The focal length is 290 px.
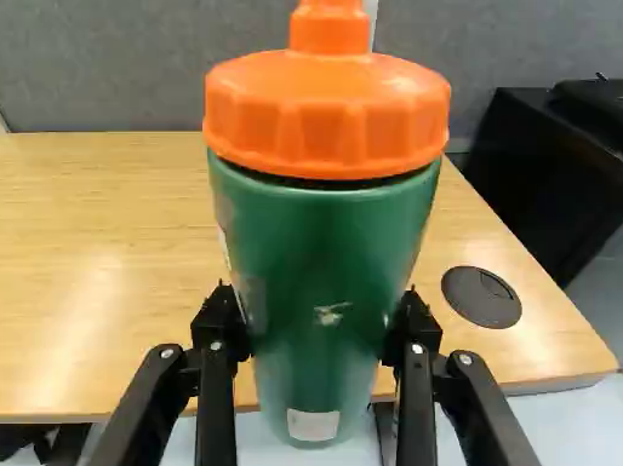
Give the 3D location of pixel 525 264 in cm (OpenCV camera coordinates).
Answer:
(28.8, 4.2, 38.4)

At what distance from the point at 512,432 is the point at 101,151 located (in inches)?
29.13

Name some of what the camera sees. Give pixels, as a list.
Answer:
- green bottle (321, 274)

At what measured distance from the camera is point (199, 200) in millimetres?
477

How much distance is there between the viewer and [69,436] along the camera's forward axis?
2.372 ft

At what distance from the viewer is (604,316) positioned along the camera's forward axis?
600 millimetres

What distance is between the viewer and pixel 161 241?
1.320 feet

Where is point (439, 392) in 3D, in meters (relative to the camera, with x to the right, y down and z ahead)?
(0.051, 0.063, 0.115)

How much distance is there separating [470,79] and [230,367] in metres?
0.816

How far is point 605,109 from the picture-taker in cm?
49.6

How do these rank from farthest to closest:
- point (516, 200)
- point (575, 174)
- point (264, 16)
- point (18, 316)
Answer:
point (516, 200)
point (264, 16)
point (575, 174)
point (18, 316)

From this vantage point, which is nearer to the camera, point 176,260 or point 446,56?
point 176,260

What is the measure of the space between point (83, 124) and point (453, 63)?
876mm

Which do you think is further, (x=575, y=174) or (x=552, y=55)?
(x=552, y=55)

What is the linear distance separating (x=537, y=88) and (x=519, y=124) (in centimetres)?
16.8

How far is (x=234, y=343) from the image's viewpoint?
0.130 metres

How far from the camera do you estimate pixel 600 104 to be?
507 mm

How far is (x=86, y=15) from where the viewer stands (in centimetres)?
53.3
